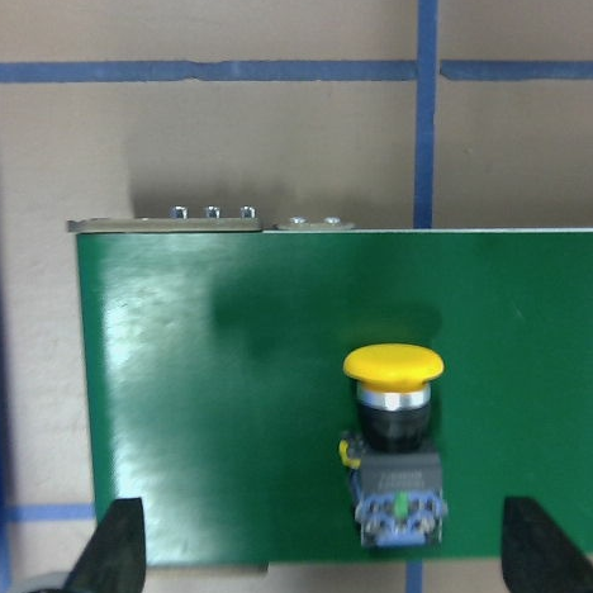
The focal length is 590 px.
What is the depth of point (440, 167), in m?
0.34
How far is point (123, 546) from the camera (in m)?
0.13
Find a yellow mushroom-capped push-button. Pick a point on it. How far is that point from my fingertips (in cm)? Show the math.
Where the fingertips would meet: at (328, 509), depth ≈ 16.0 cm
Yellow mushroom-capped push-button: at (385, 366), depth ≈ 25.5 cm
Forward = object depth − fingertip depth = 25.5 − 16.0 = 9.5 cm
Right of the fingertips ≈ 3.2 cm
Down from the fingertips ≈ -2.7 cm
Straight-line distance = √(forward² + right² + down²) = √(9.5² + 3.2² + (-2.7)²) = 10.4 cm
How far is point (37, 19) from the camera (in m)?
0.32
